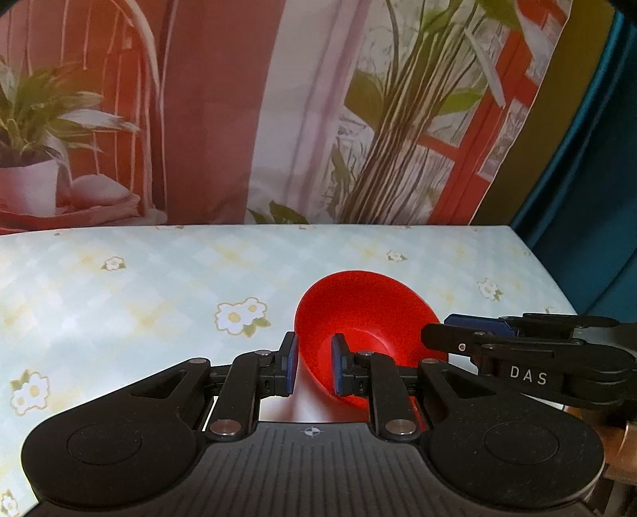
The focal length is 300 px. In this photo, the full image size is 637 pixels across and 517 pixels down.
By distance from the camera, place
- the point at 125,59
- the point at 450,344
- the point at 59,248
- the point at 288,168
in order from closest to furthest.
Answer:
the point at 450,344 → the point at 125,59 → the point at 59,248 → the point at 288,168

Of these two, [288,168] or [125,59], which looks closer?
[125,59]

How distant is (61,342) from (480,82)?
0.554 m

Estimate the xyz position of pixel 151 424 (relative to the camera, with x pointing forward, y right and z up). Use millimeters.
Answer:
(55, -38, -36)

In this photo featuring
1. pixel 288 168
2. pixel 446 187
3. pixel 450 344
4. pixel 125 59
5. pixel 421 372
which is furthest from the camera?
pixel 446 187

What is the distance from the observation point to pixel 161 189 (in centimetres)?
34.8

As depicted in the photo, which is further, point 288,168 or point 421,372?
point 288,168

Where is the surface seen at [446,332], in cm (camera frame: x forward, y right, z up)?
(18.9, 9.3, -4.4)

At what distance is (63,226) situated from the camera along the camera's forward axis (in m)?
0.308

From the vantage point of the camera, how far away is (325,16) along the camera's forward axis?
22.5 cm

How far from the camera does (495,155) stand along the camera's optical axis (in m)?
0.398

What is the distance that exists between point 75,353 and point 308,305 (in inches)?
7.81

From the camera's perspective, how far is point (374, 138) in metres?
0.351

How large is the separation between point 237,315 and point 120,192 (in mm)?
249

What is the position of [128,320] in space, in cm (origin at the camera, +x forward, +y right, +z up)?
(21.4, -15.5, -4.4)

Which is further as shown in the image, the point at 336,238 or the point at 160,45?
the point at 336,238

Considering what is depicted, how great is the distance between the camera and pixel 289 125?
0.323 metres

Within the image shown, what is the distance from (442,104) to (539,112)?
0.778ft

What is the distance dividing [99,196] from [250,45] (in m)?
0.268

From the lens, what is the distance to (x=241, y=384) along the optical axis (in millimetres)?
79

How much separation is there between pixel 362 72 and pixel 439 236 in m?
0.258

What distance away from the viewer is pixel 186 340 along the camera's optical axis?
0.219m

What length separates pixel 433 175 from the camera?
0.403 metres
